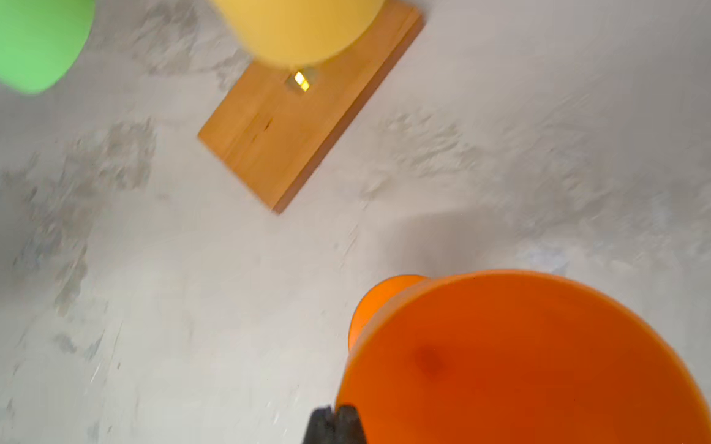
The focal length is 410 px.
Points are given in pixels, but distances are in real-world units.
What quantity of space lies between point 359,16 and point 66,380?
0.448 m

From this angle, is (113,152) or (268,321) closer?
(268,321)

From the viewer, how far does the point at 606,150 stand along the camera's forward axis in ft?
1.038

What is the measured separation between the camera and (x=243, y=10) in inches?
6.62

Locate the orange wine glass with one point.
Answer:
(534, 411)

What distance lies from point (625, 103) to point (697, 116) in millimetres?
44

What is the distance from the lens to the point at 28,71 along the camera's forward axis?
0.775 feet

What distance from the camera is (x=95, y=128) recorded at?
1.580ft

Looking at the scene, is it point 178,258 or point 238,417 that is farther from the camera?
point 178,258

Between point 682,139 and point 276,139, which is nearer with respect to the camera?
point 682,139

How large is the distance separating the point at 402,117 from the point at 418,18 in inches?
3.21

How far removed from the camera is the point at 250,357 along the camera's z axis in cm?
36.3

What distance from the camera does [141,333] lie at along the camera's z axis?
40.1cm

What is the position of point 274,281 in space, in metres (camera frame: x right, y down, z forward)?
(-0.074, 0.049, 0.371)

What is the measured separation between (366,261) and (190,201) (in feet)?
0.648

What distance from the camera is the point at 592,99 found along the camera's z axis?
326mm

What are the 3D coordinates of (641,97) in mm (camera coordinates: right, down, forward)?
(211, -87, 317)

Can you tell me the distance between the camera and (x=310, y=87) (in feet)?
1.238
